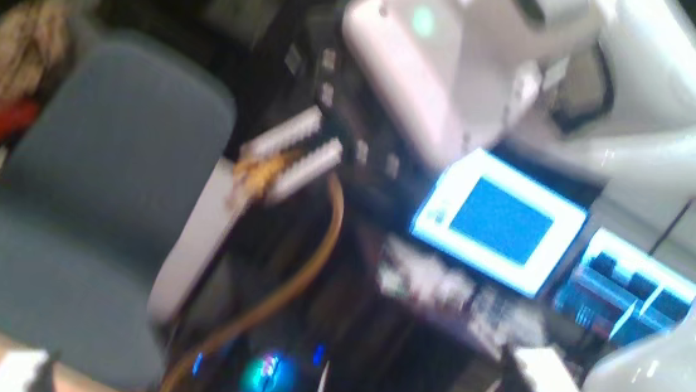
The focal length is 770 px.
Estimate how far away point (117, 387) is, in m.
1.380
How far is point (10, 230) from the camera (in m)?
1.631
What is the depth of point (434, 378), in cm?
264.7
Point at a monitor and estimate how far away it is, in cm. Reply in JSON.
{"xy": [487, 214], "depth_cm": 216.9}
